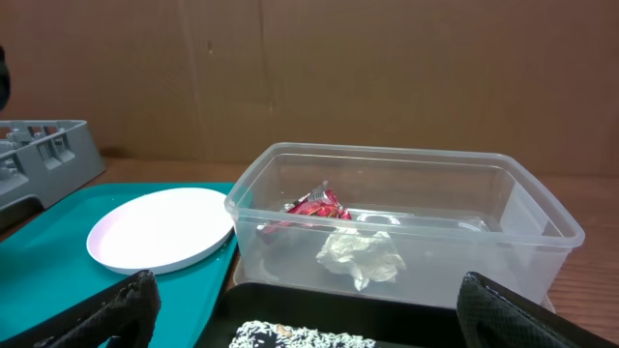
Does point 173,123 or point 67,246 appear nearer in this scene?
point 67,246

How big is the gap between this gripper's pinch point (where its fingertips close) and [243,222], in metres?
0.217

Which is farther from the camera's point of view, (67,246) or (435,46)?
(435,46)

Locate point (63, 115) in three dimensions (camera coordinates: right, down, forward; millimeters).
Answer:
(-532, -125, 679)

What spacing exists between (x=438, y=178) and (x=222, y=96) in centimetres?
41.5

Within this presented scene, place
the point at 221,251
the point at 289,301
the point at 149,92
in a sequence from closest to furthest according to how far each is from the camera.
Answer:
the point at 289,301 → the point at 221,251 → the point at 149,92

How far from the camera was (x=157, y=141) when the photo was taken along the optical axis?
672 millimetres

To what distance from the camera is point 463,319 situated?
0.300 ft

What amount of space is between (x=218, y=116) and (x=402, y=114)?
35.5 cm

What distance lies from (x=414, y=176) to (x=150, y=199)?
15.46 inches

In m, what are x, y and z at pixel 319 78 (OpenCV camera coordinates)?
(0.023, -0.169, 0.563)

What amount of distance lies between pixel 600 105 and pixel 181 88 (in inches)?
28.97

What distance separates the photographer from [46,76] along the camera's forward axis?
0.643 m

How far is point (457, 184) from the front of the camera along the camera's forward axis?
41.9cm

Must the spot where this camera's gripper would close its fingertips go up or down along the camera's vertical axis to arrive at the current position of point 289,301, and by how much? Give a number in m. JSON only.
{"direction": "down", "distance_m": 0.081}

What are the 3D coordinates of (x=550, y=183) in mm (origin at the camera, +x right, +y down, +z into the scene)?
(421, 18, 535)

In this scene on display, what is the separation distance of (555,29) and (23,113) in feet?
3.399

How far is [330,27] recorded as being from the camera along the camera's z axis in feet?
1.717

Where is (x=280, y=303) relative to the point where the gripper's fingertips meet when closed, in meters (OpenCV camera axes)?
(-0.024, 0.084, 0.191)

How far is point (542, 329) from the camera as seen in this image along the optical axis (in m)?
0.062

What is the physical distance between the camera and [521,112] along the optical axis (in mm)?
536

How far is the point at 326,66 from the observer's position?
552mm

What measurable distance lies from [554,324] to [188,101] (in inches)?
25.52

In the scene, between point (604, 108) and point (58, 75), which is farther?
point (58, 75)

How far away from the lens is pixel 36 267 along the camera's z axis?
1.219 feet

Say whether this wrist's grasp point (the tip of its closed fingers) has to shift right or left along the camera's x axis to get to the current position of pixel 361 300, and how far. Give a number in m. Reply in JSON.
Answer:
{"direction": "right", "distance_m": 0.046}

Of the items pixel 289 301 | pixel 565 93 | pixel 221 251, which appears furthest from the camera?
pixel 565 93
